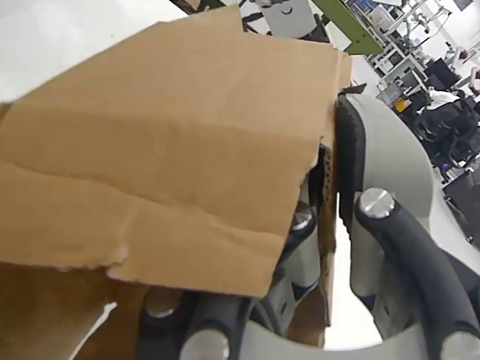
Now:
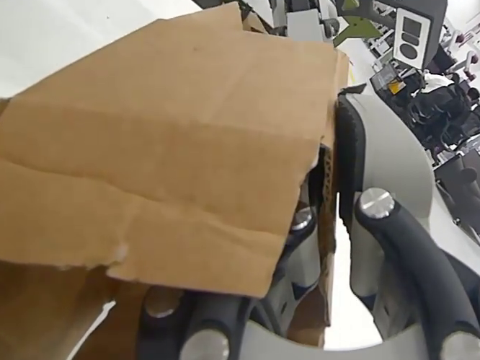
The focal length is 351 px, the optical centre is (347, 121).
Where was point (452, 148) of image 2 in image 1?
[461, 164]
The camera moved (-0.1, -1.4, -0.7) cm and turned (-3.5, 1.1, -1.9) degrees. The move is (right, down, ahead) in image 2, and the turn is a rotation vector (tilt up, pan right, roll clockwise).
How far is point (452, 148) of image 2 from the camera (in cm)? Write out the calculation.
Match in image 1: (461, 164)
Lens distortion: small
With the camera's turn undone = (461, 164) rotated by (3.5, -1.1, 1.9) degrees = (452, 146)
Shift in y = 146 - 148 = -2 px, too small to triangulate
Depth ~ 390.5 cm
